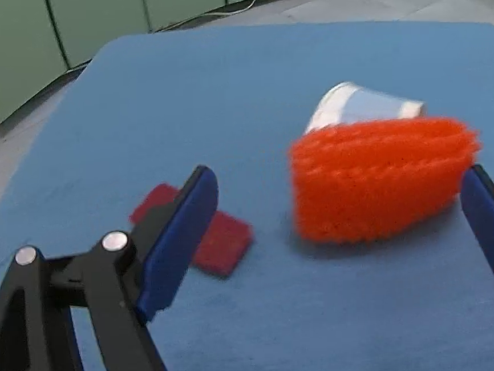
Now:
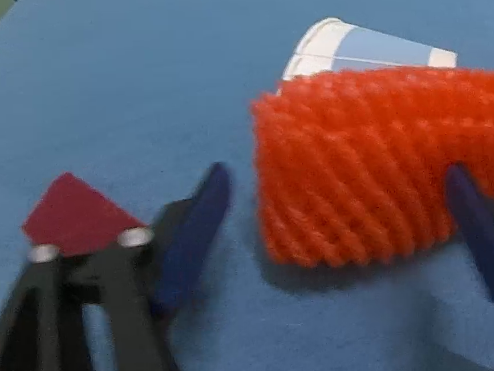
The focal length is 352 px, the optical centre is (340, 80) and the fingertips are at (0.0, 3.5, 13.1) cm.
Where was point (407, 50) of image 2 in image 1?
[390, 104]
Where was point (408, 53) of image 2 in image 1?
[390, 107]
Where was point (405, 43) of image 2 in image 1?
[389, 99]
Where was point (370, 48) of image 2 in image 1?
[366, 105]
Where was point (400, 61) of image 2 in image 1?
[383, 113]
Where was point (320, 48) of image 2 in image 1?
[333, 105]
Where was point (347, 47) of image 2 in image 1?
[350, 104]
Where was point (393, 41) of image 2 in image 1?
[381, 98]
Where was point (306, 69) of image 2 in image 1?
[323, 118]
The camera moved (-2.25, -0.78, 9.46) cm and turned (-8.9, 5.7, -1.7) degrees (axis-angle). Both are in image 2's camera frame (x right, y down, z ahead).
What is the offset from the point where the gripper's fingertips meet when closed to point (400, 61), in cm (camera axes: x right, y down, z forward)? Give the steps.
In image 1: (383, 113)
Lens distortion: small
With the camera's turn undone = (383, 113) rotated by (8.9, -5.7, 1.7) degrees = (347, 59)
Shift in x = 347 - 400 = -53 px
Pixels from centre = 347 - 340 = 7 px
Depth = (focal length · move right - pixels from centre · move ahead) / shift = (352 · (-2.25) - 7 · 9.46) / (-53) = (-792 - 66.22) / (-53) = -858.22 / (-53) = 16.2 cm
Right of the camera = (x - centre x) · depth / focal length = (400 - 340) · 16.2 / 352 = 2.8 cm
Down from the camera = (y - centre y) · depth / focal length = (61 - 80) · 16.2 / 352 = -0.9 cm
From the fingertips = (right, down, depth) - fingertips = (2.8, -0.9, 16.2) - (0.0, 3.5, 13.1) = (2.8, -4.4, 3.1) cm
Between the fingers? no
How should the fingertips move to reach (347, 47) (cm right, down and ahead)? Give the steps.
In image 1: (350, 104)
Lens distortion: small
With the camera's turn undone = (350, 104) rotated by (8.9, -5.7, 1.7) degrees = (315, 49)
Shift in x = 315 - 347 = -32 px
Pixels from centre = 315 - 340 = -25 px
Depth = (focal length · move right - pixels from centre · move ahead) / shift = (352 · (-2.25) - (-25) · 9.46) / (-32) = (-792 - (-236.5)) / (-32) = -555.5 / (-32) = 17.4 cm
Right of the camera = (x - centre x) · depth / focal length = (347 - 340) · 17.4 / 352 = 0.3 cm
Down from the camera = (y - centre y) · depth / focal length = (47 - 80) · 17.4 / 352 = -1.6 cm
From the fingertips = (right, down, depth) - fingertips = (0.3, -1.6, 17.4) - (0.0, 3.5, 13.1) = (0.3, -5.1, 4.3) cm
Between the fingers? no
